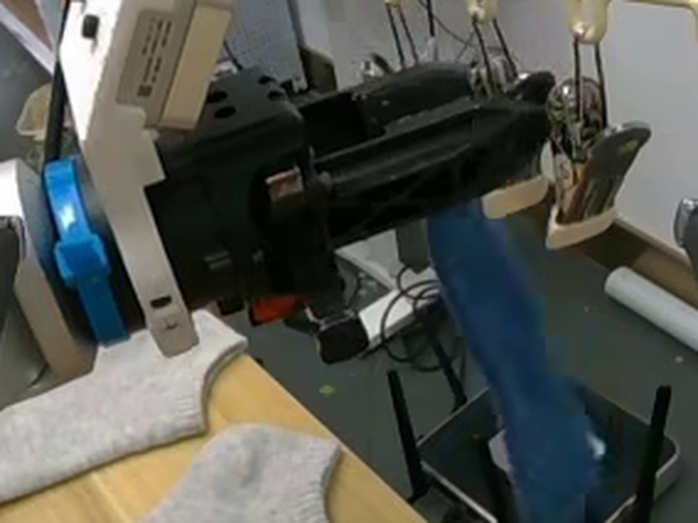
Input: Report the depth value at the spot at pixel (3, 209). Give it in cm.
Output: 20.2 cm.
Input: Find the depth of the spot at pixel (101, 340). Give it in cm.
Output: 22.0 cm.
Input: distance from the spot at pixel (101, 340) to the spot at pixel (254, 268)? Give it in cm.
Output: 3.8 cm.
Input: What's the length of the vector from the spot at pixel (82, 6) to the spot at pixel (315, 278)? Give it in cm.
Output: 8.2 cm.
